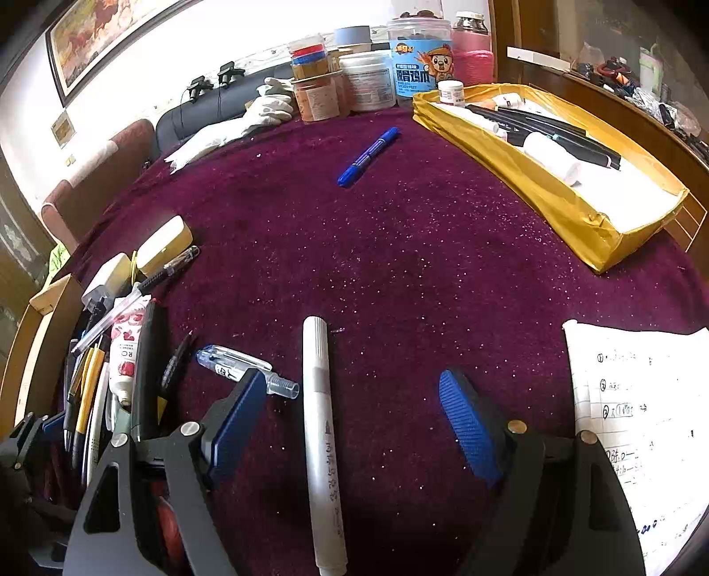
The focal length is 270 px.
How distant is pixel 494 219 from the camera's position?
0.179 meters

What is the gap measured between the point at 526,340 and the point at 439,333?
0.049 m

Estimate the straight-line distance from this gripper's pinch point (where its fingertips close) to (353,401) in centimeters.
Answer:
1.4

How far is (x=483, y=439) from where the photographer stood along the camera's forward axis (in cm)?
6.8

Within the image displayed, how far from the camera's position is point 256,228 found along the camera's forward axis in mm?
217

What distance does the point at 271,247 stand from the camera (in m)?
0.197

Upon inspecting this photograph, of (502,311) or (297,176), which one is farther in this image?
(297,176)

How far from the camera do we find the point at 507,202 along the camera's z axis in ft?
0.623

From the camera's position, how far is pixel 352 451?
0.351 feet

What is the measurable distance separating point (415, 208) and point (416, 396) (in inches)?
5.53

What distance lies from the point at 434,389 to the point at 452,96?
0.351 meters

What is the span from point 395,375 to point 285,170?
255mm

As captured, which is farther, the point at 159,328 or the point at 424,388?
the point at 159,328

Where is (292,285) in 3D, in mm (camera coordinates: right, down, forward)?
(-39, -8, 171)

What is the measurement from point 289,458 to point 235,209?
23.1 centimetres

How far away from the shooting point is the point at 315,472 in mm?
96

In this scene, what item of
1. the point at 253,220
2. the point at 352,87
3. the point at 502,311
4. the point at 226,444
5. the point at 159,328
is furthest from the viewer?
the point at 352,87

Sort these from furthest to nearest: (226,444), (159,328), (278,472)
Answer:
(159,328), (278,472), (226,444)

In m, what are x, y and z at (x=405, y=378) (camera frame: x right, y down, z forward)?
(0.024, 0.038, 0.124)

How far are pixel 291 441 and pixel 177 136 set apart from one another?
5.790 ft

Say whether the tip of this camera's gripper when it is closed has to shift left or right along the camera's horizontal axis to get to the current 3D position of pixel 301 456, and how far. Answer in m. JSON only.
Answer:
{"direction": "left", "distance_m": 0.025}

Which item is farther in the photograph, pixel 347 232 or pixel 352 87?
pixel 352 87

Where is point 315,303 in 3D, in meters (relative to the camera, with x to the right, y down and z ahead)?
(-0.023, 0.003, 0.159)

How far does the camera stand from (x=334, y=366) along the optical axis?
0.133 metres

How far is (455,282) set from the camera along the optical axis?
15.2 centimetres

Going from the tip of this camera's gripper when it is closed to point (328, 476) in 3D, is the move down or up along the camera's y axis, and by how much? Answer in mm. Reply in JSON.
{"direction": "down", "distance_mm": 37}

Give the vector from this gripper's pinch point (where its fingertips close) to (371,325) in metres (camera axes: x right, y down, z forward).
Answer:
(0.008, -0.022, 0.015)
